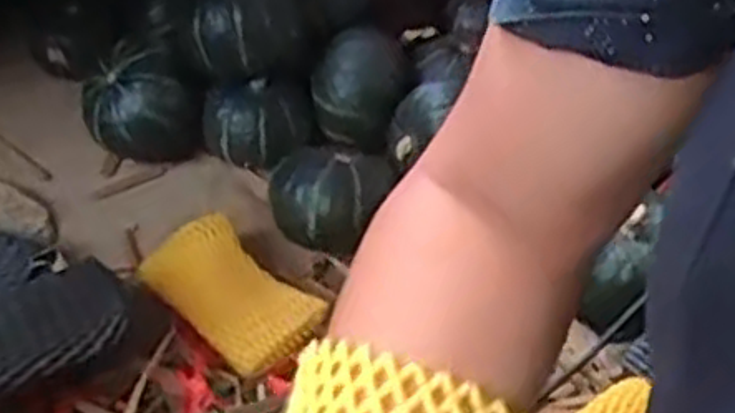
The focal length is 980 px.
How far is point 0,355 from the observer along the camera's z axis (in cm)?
51.2

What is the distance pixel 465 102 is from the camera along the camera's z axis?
390 millimetres

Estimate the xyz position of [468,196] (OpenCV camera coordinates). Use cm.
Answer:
(4.0, -0.4, 38.4)

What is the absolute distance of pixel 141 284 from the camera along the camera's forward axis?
2.055 ft

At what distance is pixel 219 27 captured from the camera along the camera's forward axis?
69.0 cm

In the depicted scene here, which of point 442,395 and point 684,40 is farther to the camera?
point 442,395

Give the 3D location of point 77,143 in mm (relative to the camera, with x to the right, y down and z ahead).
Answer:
(-218, -47, 737)

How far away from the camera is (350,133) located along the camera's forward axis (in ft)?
2.38

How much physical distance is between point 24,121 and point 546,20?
554 millimetres

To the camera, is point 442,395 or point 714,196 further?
point 442,395

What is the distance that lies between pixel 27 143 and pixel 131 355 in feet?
0.76

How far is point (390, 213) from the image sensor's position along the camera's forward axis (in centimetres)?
41.0

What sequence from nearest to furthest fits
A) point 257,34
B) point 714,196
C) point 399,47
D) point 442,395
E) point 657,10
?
point 714,196 → point 657,10 → point 442,395 → point 257,34 → point 399,47

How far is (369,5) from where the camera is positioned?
0.77 m

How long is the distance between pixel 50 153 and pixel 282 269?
204mm

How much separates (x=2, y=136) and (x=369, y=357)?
469 mm

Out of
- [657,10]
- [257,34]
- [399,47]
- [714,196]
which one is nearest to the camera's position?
[714,196]

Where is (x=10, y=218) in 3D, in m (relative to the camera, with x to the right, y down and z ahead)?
(-0.245, 0.008, 0.675)

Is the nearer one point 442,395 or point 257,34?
point 442,395

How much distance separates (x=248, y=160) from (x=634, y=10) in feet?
1.60

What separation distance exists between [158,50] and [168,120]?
0.05 m

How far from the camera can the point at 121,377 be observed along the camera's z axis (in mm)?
574

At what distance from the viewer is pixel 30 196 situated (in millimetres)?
692
